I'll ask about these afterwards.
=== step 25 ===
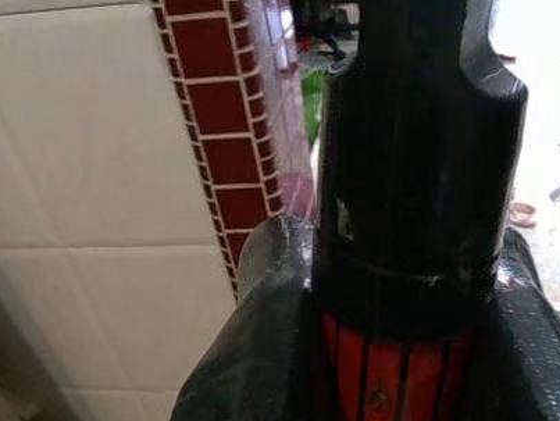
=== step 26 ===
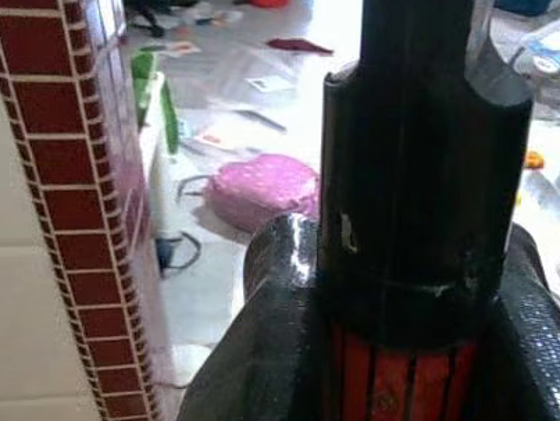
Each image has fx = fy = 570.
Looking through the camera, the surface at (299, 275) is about 2.9 inches away.
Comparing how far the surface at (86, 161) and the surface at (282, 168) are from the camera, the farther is the surface at (282, 168).
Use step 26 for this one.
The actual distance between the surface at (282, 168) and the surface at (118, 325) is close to 31.3 inches.
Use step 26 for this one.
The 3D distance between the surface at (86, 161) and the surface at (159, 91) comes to 25.0 inches.
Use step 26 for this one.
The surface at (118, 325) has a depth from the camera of 23.2 inches.
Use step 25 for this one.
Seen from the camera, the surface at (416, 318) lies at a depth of 2.5 inches.
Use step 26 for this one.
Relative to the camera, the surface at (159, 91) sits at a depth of 42.3 inches.
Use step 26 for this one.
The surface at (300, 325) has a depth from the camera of 2.5 inches.
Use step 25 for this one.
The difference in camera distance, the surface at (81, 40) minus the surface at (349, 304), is 15.1 inches.
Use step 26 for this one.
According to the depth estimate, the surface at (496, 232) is 2.3 inches from the camera.
